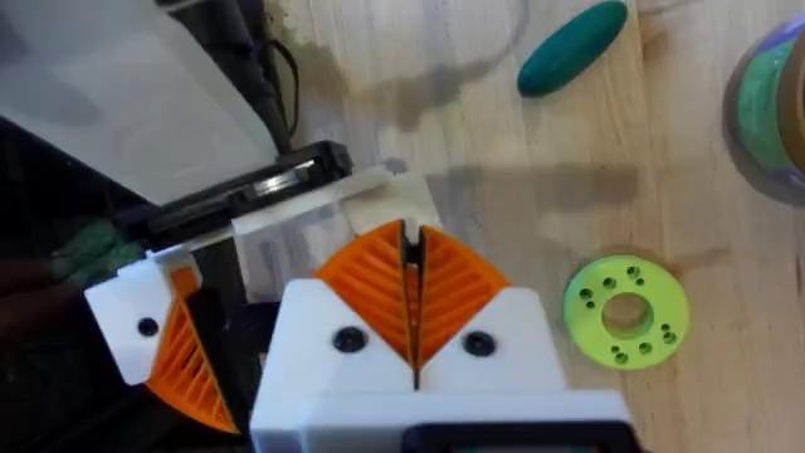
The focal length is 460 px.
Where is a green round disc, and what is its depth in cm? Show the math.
Pixel: (633, 347)
Opposite edges: (564, 312), (688, 312)
Size in pixels = 688 - 564 = 124 px
Real size ≈ 9.0 cm
Depth = focal length × real size / size in pixels = 460 × 9.0 / 124 = 33.4 cm
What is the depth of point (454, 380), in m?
0.114
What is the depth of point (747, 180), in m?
0.342
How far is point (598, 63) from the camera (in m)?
0.348
